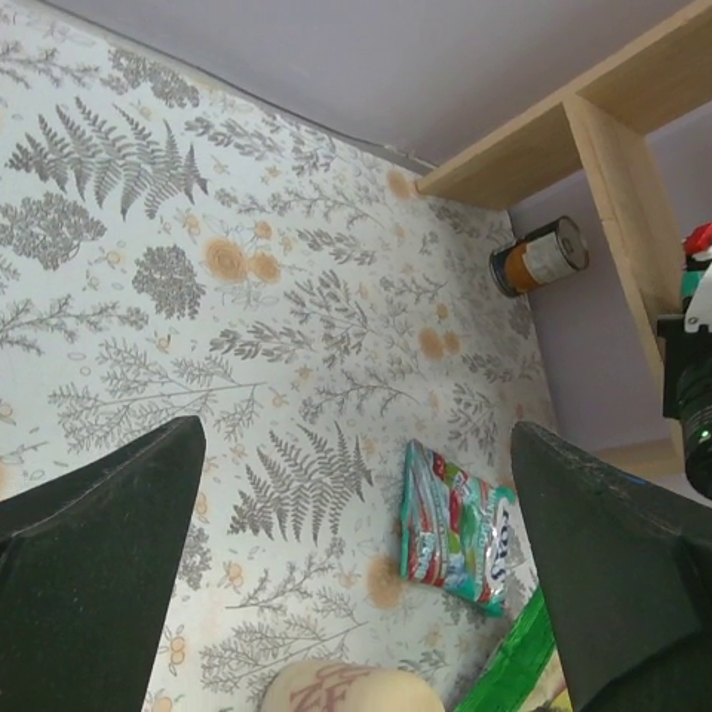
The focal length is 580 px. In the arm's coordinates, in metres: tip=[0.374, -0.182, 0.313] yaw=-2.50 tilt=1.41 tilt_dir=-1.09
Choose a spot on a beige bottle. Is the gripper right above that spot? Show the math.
Beige bottle: pixel (315, 686)
Where the gripper would land: (18, 551)
Error right in the picture ≈ 0.183 m
Error up in the picture ≈ -0.072 m
Picture right, in the arm's axes = (cos(yaw), sin(yaw)) = (cos(-2.50), sin(-2.50)) = (-0.801, -0.598)
Picture up, in the arm's axes = (-sin(yaw), cos(yaw)) = (0.598, -0.801)
Move = error right * picture right + error up * picture up = 0.183 * (-0.801, -0.598) + (-0.072) * (0.598, -0.801) = (-0.190, -0.052) m
Target = tip + move = (0.374, -0.182) + (-0.190, -0.052) = (0.184, -0.234) m
Length of the move = sqrt((-0.190)^2 + (-0.052)^2) = 0.197 m
Lined up (within 0.02 m)? 0.197 >= 0.02, so no
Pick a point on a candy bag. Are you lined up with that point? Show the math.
Candy bag: pixel (456, 515)
Where the gripper would land: (18, 551)
Error right in the picture ≈ 0.362 m
Error up in the picture ≈ 0.069 m
Picture right, in the arm's axes = (cos(yaw), sin(yaw)) = (cos(-2.50), sin(-2.50)) = (-0.801, -0.598)
Picture up, in the arm's axes = (-sin(yaw), cos(yaw)) = (0.598, -0.801)
Move = error right * picture right + error up * picture up = 0.362 * (-0.801, -0.598) + 0.069 * (0.598, -0.801) = (-0.249, -0.272) m
Target = tip + move = (0.374, -0.182) + (-0.249, -0.272) = (0.125, -0.454) m
Length of the move = sqrt((-0.249)^2 + (-0.272)^2) = 0.369 m
Lined up (within 0.02 m)? 0.369 >= 0.02, so no
